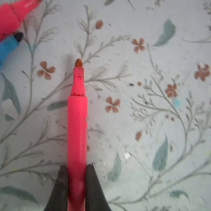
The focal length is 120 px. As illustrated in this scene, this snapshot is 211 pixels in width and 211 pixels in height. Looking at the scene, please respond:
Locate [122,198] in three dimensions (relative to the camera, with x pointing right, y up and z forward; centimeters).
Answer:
(1.4, -7.9, 11.5)

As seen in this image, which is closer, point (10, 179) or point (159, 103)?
point (10, 179)

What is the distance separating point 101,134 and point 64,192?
0.051 m

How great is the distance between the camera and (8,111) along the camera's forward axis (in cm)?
7.9

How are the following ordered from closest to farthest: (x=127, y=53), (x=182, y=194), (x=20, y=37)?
(x=20, y=37)
(x=127, y=53)
(x=182, y=194)

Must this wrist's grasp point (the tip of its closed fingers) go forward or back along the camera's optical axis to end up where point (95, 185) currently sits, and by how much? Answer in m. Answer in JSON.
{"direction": "back", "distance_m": 0.022}

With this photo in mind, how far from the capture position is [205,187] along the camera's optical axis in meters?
0.143

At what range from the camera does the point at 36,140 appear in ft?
0.286

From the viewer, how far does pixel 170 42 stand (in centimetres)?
12.3

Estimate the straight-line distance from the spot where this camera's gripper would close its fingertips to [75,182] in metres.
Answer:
0.010

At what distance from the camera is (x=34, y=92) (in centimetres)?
8.5

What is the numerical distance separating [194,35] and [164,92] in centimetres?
5.8

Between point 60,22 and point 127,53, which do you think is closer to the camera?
point 60,22

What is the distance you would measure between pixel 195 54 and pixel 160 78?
0.042m

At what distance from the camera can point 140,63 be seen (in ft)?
0.375

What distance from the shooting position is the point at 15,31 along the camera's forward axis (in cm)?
7.6

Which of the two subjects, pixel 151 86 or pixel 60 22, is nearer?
pixel 60 22

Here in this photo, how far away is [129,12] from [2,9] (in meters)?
0.099

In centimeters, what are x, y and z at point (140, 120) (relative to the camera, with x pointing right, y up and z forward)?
(3.0, -1.3, 11.7)

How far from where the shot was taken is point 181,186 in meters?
0.134

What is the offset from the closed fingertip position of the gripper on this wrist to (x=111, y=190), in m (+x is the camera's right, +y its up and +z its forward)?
(0.027, -0.021, 0.019)

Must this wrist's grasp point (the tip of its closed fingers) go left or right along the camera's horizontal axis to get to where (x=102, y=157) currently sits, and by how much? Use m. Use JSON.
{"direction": "right", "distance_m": 0.019}

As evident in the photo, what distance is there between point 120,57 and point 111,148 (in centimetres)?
7.5

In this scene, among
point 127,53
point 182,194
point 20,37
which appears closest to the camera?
point 20,37

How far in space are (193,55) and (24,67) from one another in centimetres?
15.2

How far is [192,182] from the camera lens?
0.453 ft

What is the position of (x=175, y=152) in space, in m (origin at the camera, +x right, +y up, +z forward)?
(0.064, -0.041, 0.131)
